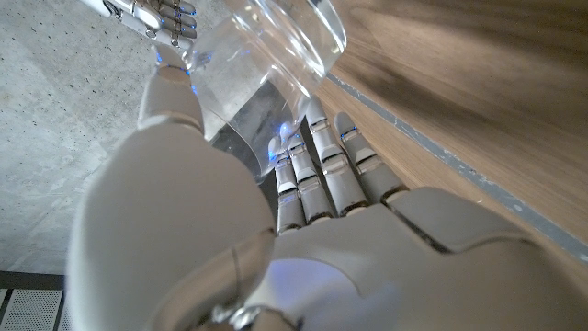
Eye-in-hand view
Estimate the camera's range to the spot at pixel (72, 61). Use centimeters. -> 68
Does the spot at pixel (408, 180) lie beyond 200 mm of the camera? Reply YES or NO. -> YES.
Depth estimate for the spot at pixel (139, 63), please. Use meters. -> 0.76
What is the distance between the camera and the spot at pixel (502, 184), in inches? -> 6
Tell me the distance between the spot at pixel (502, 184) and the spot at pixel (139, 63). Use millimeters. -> 1005
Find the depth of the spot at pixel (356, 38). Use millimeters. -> 191
